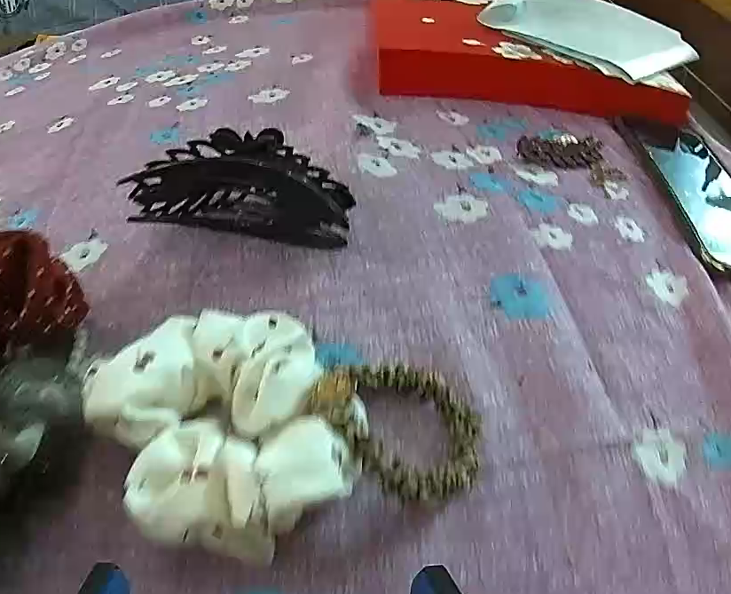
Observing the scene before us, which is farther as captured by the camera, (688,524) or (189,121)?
(189,121)

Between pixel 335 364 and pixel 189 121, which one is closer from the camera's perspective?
pixel 335 364

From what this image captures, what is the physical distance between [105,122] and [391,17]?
23.2cm

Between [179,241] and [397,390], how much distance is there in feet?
0.433

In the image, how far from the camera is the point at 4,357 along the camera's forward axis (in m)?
0.170

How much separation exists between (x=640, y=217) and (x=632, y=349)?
4.06 inches

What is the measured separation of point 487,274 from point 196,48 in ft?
1.215

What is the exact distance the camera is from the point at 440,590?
9.5cm

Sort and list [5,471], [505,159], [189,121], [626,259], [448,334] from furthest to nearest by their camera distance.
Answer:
[189,121], [505,159], [626,259], [448,334], [5,471]

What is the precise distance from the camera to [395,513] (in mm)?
162

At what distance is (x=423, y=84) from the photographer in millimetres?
356

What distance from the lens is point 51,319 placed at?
0.176m

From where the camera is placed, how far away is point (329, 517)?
16.1 centimetres

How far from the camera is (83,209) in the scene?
280mm

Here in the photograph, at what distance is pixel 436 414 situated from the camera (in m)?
0.188

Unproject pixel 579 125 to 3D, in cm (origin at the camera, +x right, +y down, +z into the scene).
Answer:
(15.0, -12.5, 34.8)

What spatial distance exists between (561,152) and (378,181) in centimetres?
11.6

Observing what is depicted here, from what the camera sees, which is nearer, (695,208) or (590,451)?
(590,451)

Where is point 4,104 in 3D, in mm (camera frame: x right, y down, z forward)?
(-331, -212, 427)

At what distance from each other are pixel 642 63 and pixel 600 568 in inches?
14.37

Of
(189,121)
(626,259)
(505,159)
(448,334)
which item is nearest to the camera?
(448,334)

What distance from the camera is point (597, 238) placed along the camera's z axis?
26.2 centimetres

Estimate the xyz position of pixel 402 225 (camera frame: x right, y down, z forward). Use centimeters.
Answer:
(1.8, -3.5, 26.1)
